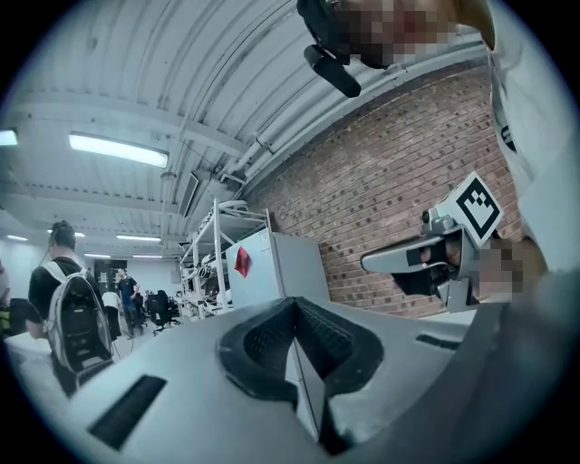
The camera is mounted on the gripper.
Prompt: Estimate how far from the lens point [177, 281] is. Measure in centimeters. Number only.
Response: 321.0

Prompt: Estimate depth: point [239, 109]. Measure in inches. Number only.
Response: 48.6

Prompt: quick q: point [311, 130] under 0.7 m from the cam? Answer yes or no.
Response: No

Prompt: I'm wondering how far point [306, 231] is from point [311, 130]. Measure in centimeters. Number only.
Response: 107.9

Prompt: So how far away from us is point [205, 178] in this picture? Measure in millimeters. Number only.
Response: 1806

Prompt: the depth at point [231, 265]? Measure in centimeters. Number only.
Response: 103.1

